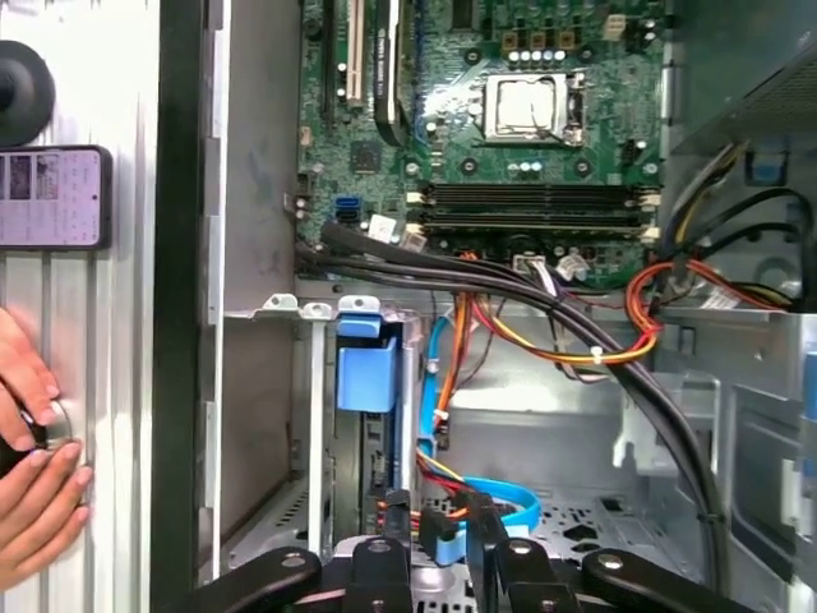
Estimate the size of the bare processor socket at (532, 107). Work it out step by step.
Physical size ≈ 6.5 cm
Endpoints: (484, 107), (582, 109)
Size in the image = √((582 - 484)² + (109 - 107)²) = 98 px
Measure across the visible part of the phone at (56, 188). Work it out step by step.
Physical size ≈ 7.8 cm
Endpoints: (56, 147), (56, 248)
Size in the image = 248 - 147 = 101 px
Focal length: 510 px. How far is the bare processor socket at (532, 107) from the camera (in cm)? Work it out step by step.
Depth = focal length × physical size / size in the image = 510 × 6.5 / 98 = 33.8 cm
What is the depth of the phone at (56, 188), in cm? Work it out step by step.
Depth = focal length × physical size / size in the image = 510 × 7.8 / 101 = 39.4 cm
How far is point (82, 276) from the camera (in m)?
0.40
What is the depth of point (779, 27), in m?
0.22
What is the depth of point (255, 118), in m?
0.30
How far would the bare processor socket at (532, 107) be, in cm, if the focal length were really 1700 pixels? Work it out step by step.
Depth = focal length × physical size / size in the image = 1700 × 6.5 / 98 = 112.8 cm
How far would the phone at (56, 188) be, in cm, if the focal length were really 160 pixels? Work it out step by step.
Depth = focal length × physical size / size in the image = 160 × 7.8 / 101 = 12.4 cm
